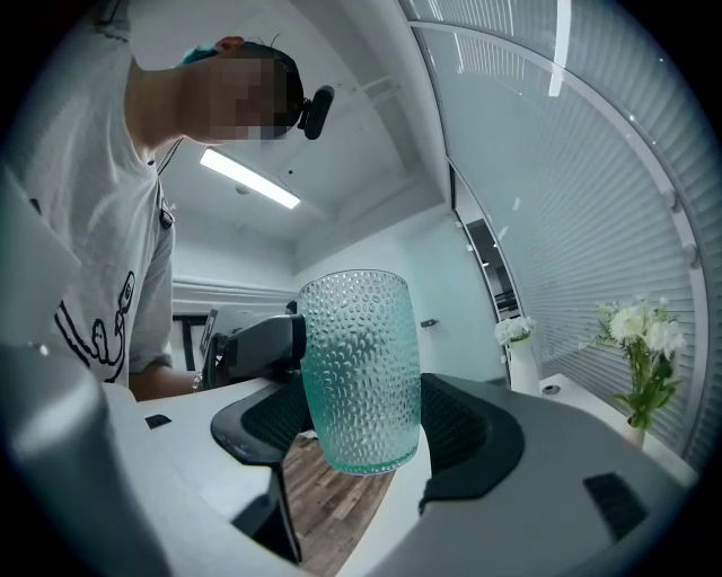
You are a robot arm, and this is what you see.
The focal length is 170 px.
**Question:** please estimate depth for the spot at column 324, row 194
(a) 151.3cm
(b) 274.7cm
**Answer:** (b)

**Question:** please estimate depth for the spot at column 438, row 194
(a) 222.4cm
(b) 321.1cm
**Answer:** (a)

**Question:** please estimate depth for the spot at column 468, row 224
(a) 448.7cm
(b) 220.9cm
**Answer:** (b)

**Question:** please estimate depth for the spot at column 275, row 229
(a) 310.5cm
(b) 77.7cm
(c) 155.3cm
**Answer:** (a)

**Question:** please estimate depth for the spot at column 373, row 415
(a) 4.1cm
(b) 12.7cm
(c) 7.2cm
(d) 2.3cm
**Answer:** (c)

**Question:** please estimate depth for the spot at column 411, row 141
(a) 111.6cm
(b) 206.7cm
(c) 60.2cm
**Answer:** (b)

